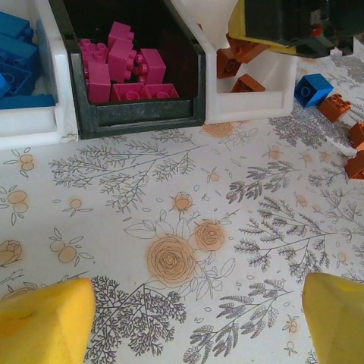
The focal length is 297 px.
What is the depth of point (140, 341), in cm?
19.8
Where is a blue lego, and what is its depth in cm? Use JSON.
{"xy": [313, 89], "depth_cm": 40.0}
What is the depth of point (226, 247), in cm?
25.7
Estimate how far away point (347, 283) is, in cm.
8.4
